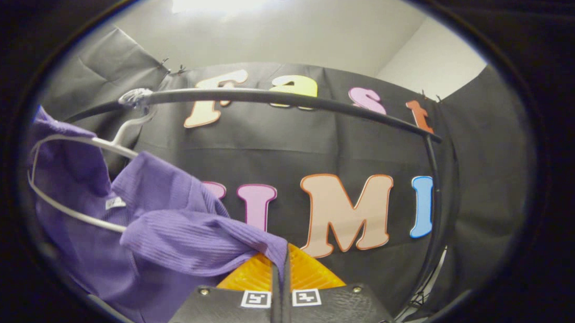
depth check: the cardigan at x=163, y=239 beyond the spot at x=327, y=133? no
